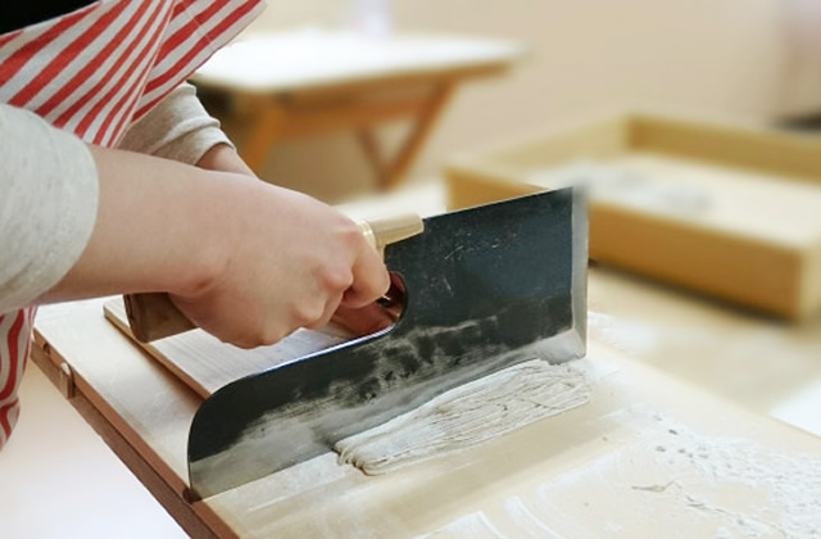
> depth from camera for the dough at (467, 416)
(Unit: meters) Number only.
0.977
> Which is the closer of the two, the spot at (5, 17) or the metal blade surface at (427, 350)?
spot at (5, 17)
> How far does the spot at (144, 51) lie from the point of view of this shot? (Unit: meters) Number only.
0.891
> I'd like to know the distance between the dough at (467, 416) and the metal blade surface at (427, 350). (Unit: meters) Number only.
0.051
> Estimate the distance that separates the spot at (453, 384) and the spot at (534, 352). (Unit: meters) Number only.
0.073
